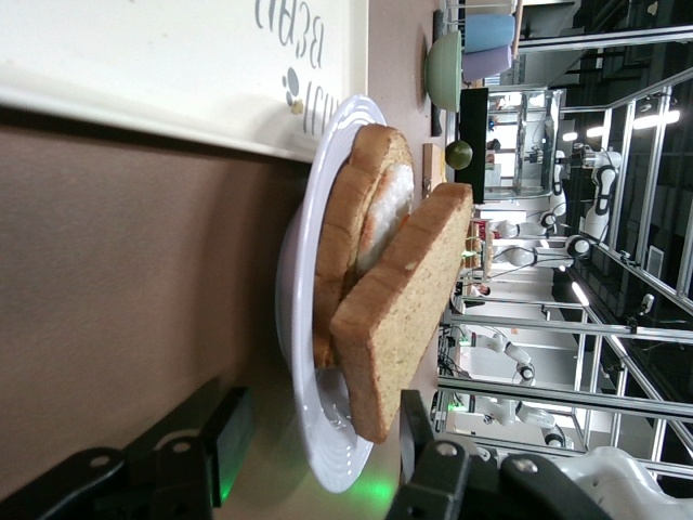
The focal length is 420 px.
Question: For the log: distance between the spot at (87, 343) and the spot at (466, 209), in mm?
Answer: Just about 214 mm.

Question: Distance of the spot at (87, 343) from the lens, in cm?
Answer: The camera is 10.6 cm from the spot at (87, 343).

